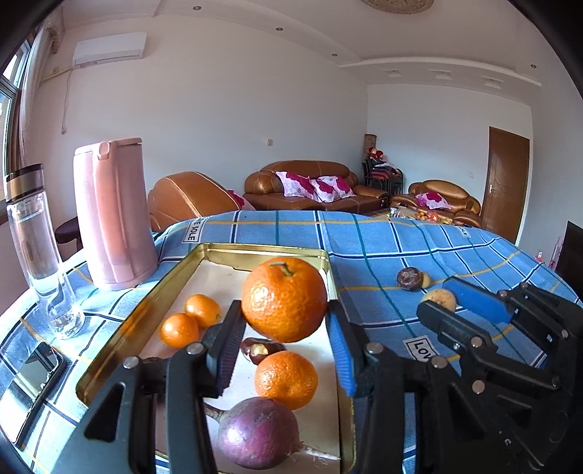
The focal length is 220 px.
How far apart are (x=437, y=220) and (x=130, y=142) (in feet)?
7.181

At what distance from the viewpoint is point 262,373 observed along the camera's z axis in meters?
0.139

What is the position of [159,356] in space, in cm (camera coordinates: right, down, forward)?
(-12.5, 10.6, 17.7)

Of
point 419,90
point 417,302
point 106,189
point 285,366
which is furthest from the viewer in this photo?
point 419,90

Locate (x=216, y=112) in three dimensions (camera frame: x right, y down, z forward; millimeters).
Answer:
(-789, -1577, 2128)

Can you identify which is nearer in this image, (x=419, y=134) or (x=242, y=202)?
(x=242, y=202)

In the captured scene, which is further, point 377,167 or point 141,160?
point 377,167

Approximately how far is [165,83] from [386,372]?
8.841 feet

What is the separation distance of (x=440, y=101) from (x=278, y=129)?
10.496ft

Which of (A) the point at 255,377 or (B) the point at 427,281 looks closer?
(A) the point at 255,377

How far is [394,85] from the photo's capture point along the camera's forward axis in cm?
321.3

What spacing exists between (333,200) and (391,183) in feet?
5.598

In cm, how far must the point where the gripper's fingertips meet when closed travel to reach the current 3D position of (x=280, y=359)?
4.6

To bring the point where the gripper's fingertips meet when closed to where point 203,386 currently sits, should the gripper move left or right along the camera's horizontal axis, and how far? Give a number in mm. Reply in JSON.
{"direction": "left", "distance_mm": 28}

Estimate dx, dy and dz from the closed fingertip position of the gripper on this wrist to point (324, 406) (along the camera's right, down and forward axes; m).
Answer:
(0.032, 0.092, 0.016)

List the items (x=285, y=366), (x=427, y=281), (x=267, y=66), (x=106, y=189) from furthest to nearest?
(x=267, y=66), (x=427, y=281), (x=106, y=189), (x=285, y=366)

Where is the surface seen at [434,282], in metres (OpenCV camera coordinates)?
(0.261, 0.057, 0.323)

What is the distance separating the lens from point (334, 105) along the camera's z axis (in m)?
3.229

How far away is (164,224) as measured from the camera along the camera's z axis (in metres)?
1.521

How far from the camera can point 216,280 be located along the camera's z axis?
31.4 centimetres

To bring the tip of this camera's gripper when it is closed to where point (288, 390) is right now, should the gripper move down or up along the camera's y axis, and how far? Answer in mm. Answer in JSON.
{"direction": "down", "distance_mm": 63}

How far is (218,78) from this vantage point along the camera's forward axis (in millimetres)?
1946

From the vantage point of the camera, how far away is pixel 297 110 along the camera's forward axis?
281.4 centimetres

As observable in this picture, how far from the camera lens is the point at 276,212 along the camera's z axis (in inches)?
17.08

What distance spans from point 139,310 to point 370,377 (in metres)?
0.213

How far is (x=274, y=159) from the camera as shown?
2.860m

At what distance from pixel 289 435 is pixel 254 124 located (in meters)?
2.964
